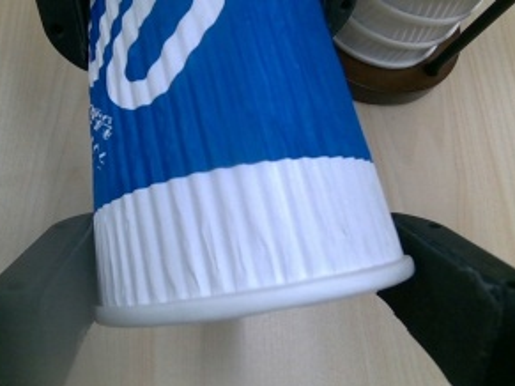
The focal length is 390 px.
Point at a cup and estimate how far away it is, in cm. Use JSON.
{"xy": [245, 229], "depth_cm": 6.7}
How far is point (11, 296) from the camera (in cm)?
6.1
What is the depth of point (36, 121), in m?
0.18
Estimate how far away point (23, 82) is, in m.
0.18
